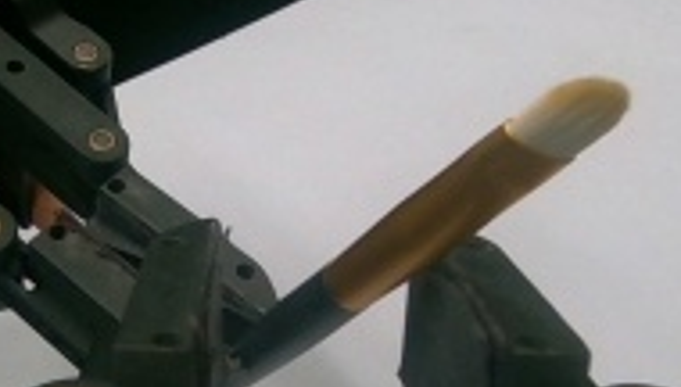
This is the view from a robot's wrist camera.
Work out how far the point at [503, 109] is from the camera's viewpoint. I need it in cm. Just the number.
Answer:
37.4
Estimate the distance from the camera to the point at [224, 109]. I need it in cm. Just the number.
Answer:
43.7
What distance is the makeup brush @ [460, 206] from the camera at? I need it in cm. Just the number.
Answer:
6.8
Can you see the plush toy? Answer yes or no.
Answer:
no
